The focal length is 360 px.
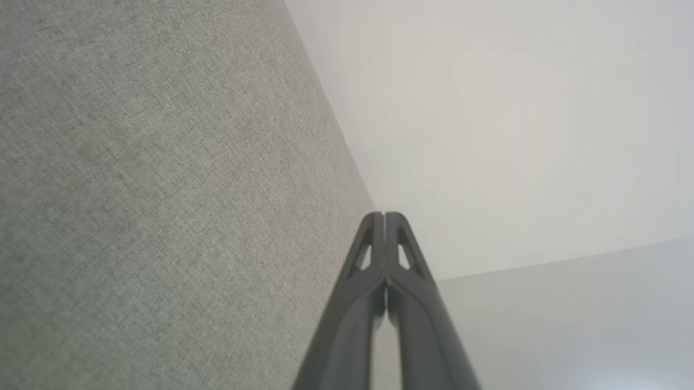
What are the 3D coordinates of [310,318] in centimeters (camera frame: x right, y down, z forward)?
(-2.7, 9.4, 27.5)

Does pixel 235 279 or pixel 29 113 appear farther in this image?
pixel 235 279

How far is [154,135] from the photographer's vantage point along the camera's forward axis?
189 mm

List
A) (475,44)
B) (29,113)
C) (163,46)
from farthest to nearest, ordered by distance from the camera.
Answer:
(475,44)
(163,46)
(29,113)

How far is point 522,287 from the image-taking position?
31.79 inches

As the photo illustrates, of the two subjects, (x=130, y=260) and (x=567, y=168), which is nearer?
(x=130, y=260)

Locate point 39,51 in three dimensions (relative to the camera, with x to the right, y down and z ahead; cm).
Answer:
(-12.1, -5.7, 14.8)

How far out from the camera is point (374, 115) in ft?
2.133

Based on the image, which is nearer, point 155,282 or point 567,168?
point 155,282

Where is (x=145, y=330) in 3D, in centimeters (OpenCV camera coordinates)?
(-8.8, 6.0, 16.6)

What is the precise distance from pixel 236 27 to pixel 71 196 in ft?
0.614

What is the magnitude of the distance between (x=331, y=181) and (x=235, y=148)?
146mm

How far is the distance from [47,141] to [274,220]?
139 mm

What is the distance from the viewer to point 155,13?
20.6cm

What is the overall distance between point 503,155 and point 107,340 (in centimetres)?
63.1

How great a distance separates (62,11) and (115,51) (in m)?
0.024

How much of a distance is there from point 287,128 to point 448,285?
67.2 cm

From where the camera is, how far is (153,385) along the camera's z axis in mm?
164

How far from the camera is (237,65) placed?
271 mm

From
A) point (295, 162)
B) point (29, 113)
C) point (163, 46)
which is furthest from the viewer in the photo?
point (295, 162)

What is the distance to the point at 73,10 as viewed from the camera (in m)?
0.164

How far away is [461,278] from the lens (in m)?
0.835

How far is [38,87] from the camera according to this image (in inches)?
5.73
